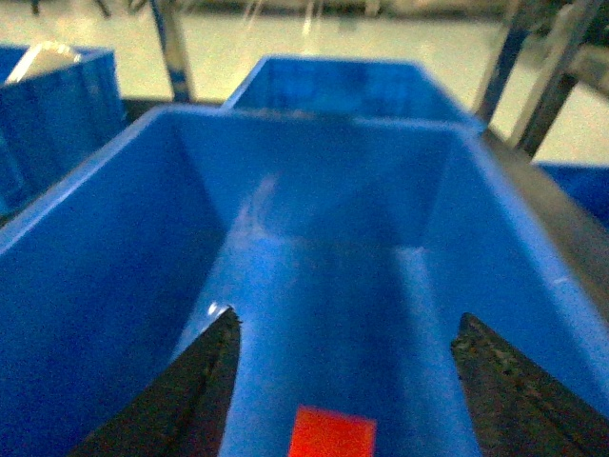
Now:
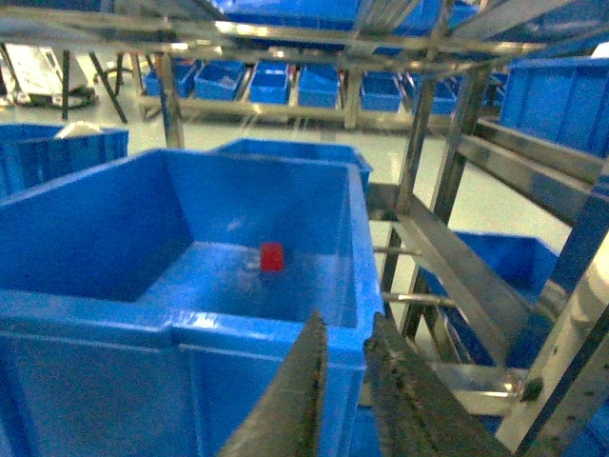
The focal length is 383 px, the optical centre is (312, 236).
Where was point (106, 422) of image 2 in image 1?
out of view
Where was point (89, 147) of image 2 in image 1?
[65, 85]
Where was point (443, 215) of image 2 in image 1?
[532, 150]
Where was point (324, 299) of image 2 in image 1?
[426, 337]
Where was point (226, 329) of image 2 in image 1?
out of view
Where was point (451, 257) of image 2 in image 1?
[569, 235]
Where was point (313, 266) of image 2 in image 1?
[396, 270]
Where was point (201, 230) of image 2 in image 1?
[235, 219]
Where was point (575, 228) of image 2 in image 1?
out of view
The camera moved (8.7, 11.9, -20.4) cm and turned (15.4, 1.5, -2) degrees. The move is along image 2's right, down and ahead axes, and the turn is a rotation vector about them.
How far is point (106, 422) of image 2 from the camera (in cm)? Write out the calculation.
In image 1: out of view, so can't triangulate
Depth: about 24.5 cm
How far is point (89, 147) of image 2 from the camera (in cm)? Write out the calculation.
In image 1: (65, 85)
Lens distortion: small
With the camera's turn undone = (65, 85) rotated by (-15.4, -1.5, 2) degrees = (71, 185)
Shift in y = 185 - 147 = 38 px
Pixels from centre = 185 - 236 = -51 px
Depth = (focal length * move down - pixels from centre * move ahead) / shift = (383 * 11.9 - (-51) * (-20.4)) / 38 = (4557.7 - 1040.4) / 38 = 3517.3 / 38 = 92.6 cm
